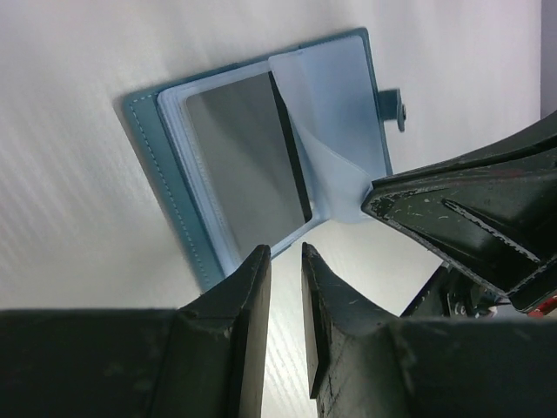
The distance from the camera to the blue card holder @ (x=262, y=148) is 17.5 centimetres.
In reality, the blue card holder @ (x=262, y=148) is 10.2 centimetres wide.
